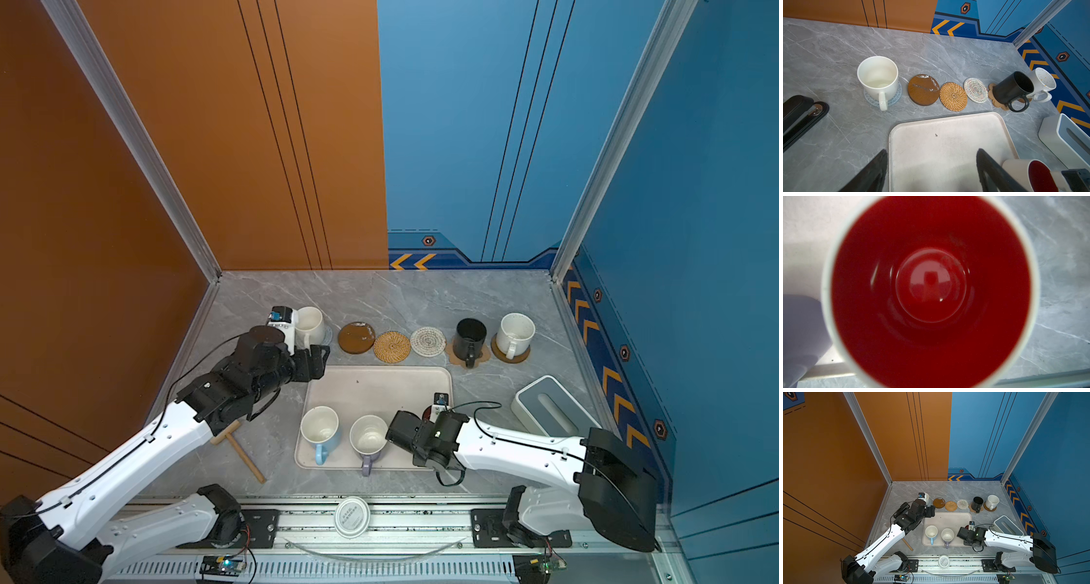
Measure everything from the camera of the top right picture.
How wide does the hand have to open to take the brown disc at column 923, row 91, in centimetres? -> ~10.8 centimetres
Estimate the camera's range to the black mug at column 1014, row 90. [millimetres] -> ~361 millimetres
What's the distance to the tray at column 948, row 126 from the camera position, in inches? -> ~13.2 inches
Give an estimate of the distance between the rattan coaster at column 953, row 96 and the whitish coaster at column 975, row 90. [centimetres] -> ~10.7 centimetres
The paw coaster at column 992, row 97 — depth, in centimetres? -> ~43.0 centimetres
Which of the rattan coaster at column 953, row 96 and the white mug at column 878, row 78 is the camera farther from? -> The rattan coaster
